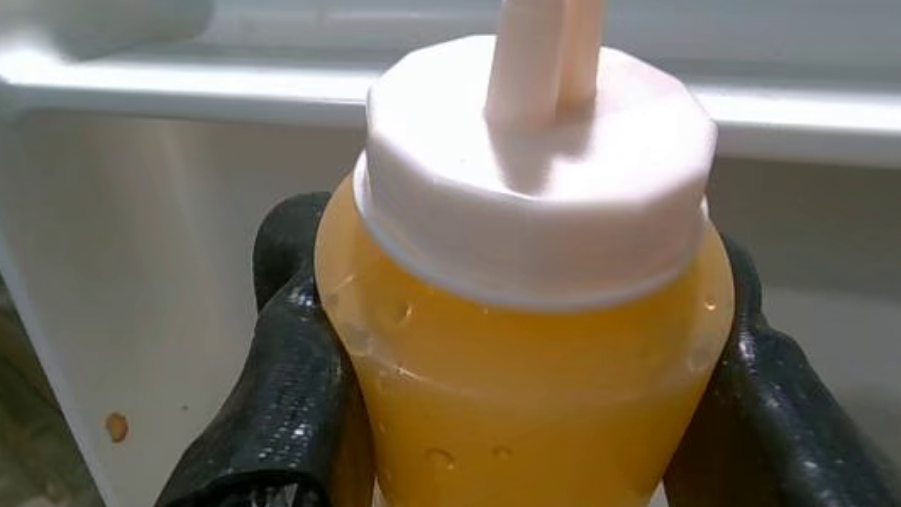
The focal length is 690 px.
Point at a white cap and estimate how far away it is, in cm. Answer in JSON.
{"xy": [574, 214], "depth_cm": 5.5}
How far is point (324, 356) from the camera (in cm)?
6.6
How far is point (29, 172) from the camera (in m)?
0.250
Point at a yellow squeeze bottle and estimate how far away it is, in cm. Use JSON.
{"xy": [525, 277], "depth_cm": 5.6}
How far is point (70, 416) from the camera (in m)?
0.285
